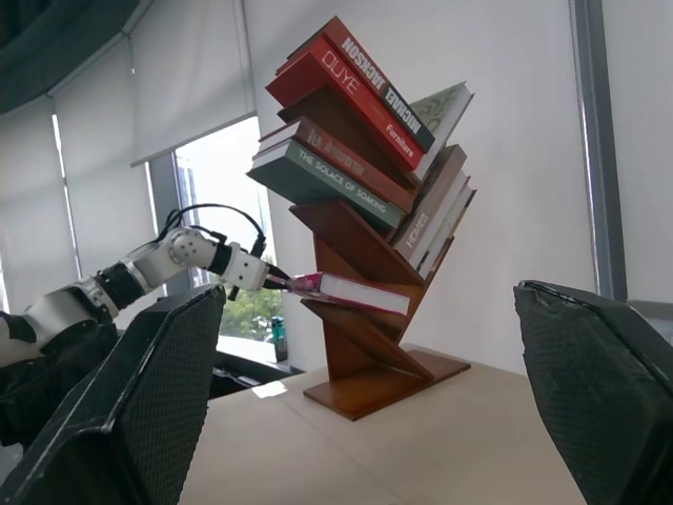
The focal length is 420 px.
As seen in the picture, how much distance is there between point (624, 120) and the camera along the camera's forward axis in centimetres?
72.5

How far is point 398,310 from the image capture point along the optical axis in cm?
60.4

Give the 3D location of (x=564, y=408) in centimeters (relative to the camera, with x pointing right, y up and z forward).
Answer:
(4.4, -3.0, 7.9)

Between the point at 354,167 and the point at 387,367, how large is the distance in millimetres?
425

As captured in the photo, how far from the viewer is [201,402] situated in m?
0.08

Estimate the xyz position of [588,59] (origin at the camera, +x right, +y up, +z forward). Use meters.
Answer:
(0.455, 0.346, 0.735)

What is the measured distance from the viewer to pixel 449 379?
0.72 m

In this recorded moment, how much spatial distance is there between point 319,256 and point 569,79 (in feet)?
1.88

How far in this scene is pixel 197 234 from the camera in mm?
558

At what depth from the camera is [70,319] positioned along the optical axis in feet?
1.52

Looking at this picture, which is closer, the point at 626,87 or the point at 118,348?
the point at 118,348

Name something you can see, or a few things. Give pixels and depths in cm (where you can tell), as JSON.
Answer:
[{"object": "book", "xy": [353, 289], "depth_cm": 56.3}, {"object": "wooden bookshelf", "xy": [364, 357]}]

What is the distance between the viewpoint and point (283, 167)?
541mm

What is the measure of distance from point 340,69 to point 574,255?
1.909 ft

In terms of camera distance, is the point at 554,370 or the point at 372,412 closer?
the point at 554,370

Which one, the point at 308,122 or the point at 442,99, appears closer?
the point at 308,122

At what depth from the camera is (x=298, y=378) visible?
835mm

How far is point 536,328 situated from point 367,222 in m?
0.53
